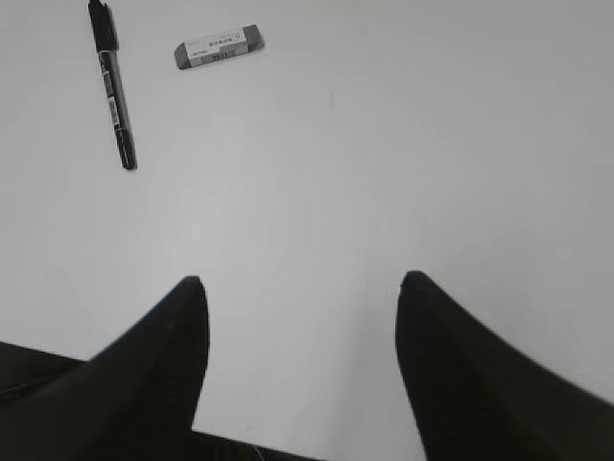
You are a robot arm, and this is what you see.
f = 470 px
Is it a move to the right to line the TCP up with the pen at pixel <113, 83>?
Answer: No
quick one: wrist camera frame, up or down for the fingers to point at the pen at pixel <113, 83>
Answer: up
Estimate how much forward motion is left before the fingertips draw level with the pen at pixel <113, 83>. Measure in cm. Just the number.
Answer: 25.0
